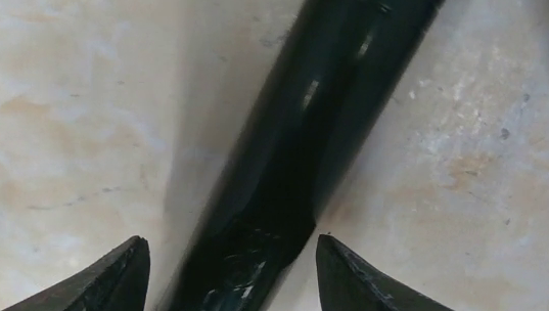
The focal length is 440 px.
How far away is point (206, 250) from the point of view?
0.131m

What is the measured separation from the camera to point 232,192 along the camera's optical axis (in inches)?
4.95

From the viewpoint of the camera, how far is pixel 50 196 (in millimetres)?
167

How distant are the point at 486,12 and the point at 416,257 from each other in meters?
0.081

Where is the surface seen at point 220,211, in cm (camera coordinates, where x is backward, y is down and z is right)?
(-12.8, 1.7, -1.6)

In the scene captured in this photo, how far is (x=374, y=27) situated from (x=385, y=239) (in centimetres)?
8.0

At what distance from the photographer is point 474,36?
132 millimetres

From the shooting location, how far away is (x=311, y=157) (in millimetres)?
117

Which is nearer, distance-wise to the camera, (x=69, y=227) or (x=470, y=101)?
(x=470, y=101)

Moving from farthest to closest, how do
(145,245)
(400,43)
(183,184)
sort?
1. (183,184)
2. (145,245)
3. (400,43)

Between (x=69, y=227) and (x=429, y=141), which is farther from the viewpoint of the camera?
(x=69, y=227)

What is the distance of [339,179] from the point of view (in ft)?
0.411

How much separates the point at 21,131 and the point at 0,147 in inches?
0.51

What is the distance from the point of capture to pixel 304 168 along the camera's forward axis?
118mm

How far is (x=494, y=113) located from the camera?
0.139 m

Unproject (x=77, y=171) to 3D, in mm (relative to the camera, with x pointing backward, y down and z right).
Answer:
(-162, 6, -75)

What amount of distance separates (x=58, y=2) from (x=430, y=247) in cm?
15.0

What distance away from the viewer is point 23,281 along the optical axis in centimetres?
18.4

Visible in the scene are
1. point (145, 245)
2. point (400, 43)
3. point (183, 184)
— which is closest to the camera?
point (400, 43)

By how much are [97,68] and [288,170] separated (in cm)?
7.8

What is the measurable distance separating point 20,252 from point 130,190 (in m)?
0.063

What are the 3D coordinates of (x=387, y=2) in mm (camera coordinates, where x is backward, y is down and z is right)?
(-104, -34, 25)

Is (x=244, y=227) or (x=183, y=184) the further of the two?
(x=183, y=184)
